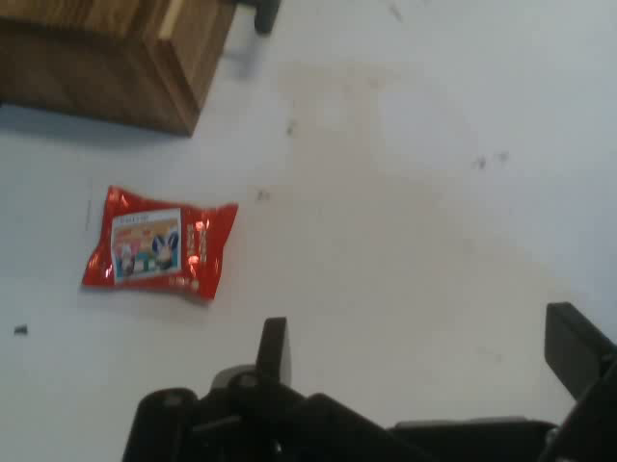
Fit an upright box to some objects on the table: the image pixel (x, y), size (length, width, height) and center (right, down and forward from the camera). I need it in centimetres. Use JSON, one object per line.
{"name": "red snack packet", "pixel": [144, 243], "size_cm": [11.2, 8.6, 1.8], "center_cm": [-12.6, 1.1, 49.9]}

